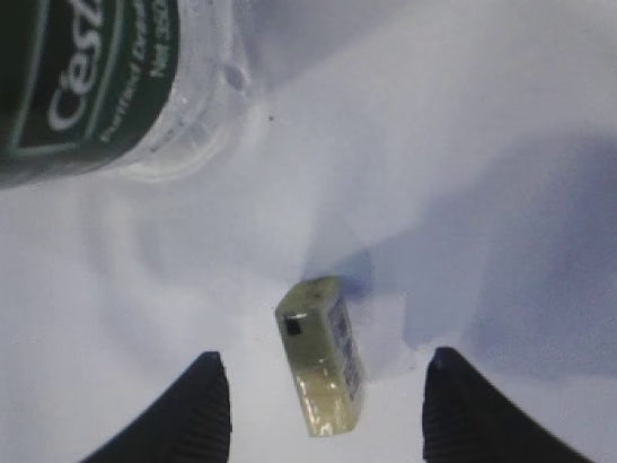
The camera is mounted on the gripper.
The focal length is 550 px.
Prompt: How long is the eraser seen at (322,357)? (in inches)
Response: 1.5

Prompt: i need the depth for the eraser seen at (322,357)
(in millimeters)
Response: 126

